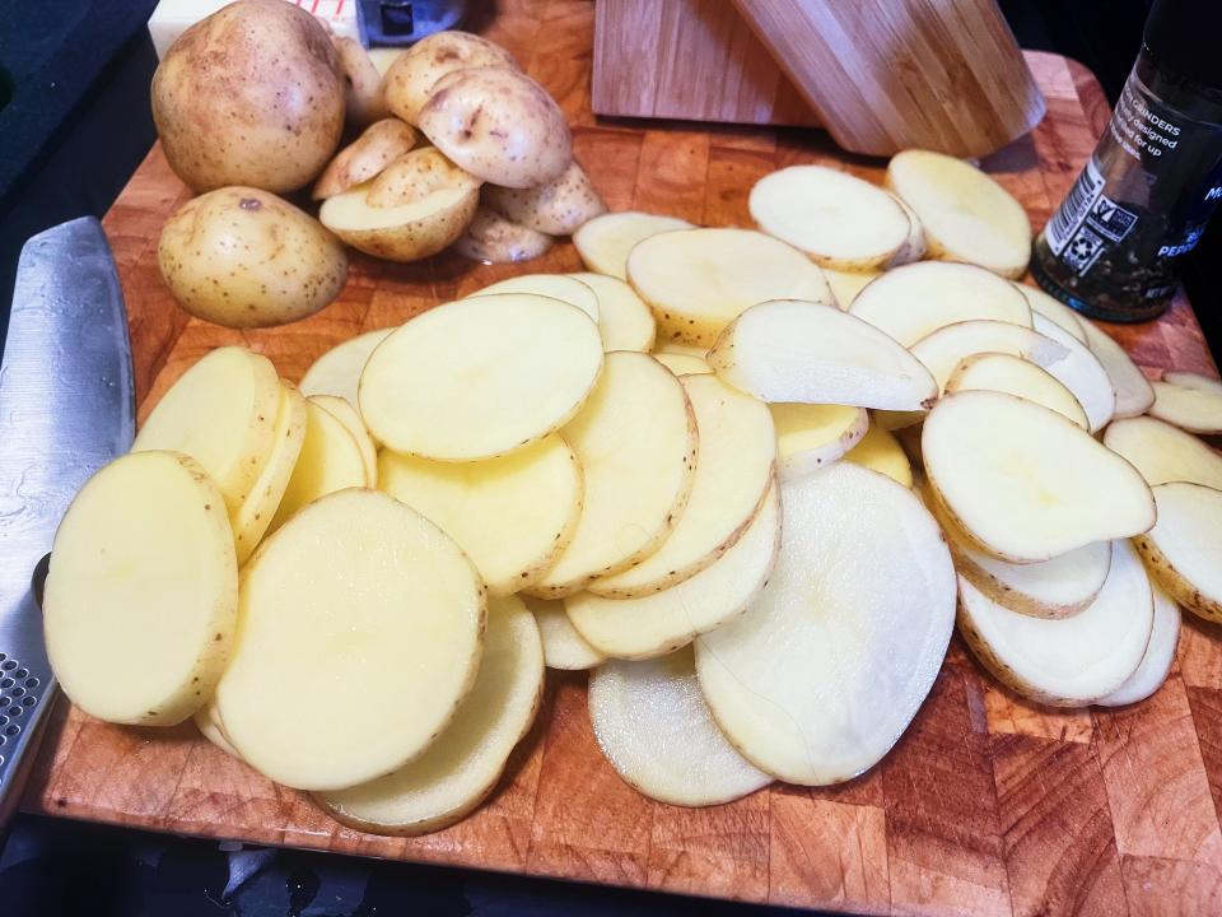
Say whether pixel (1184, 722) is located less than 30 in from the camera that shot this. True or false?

True.

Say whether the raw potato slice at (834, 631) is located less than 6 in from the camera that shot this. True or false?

False.

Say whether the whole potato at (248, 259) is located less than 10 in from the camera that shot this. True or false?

False.

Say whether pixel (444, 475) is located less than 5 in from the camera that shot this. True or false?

False.

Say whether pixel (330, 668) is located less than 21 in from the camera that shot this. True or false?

True.

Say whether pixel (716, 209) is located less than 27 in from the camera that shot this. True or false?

True.

